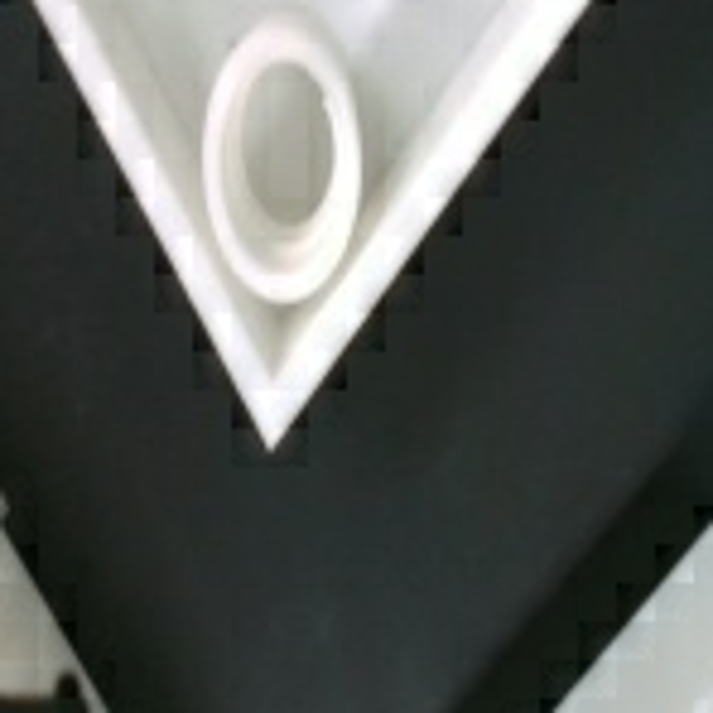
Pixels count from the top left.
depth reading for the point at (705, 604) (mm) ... 193
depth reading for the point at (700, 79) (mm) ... 184
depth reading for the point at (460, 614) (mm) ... 207
